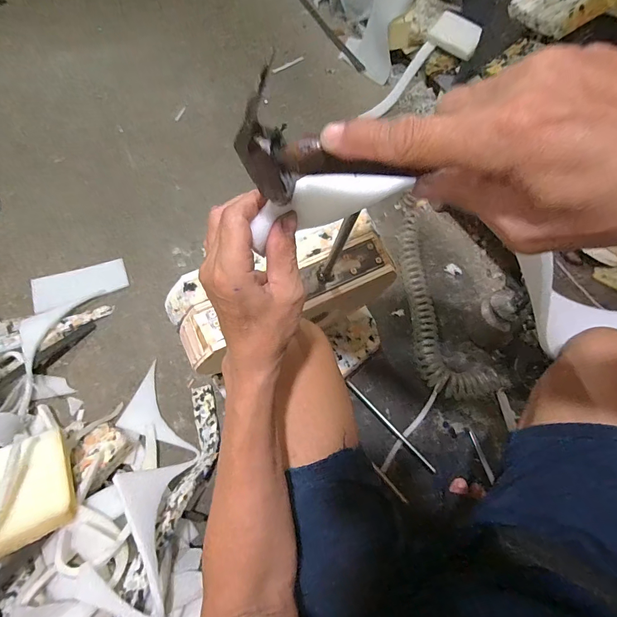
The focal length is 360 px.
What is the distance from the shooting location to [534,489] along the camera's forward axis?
0.42 m

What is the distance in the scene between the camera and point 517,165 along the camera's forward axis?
0.457 ft

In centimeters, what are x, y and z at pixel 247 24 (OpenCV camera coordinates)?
(-29.2, -136.9, 172.8)

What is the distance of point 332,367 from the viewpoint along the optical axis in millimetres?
403

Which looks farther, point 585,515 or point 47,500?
point 47,500

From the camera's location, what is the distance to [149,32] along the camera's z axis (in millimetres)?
1761

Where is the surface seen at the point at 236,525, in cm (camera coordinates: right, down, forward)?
(-5.6, 16.8, 27.8)

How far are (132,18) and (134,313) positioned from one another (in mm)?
1820

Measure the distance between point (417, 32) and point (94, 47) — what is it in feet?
4.79

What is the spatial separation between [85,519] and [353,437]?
464 millimetres

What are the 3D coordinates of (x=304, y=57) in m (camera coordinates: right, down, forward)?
(-0.019, -1.121, 1.604)

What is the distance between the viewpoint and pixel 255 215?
0.791ft

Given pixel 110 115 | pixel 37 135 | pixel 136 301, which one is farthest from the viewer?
pixel 110 115

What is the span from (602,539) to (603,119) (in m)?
0.47

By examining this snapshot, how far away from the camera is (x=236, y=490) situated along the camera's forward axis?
28.0 centimetres

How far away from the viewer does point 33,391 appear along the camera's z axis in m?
0.75

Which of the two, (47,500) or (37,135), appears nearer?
(47,500)

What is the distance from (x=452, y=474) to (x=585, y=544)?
0.32 m

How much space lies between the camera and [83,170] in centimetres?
114.3

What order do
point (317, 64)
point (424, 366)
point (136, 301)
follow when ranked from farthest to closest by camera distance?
1. point (317, 64)
2. point (136, 301)
3. point (424, 366)

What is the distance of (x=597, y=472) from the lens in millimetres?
410

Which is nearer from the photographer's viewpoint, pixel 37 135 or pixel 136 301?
pixel 136 301

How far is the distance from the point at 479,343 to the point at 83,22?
7.693ft
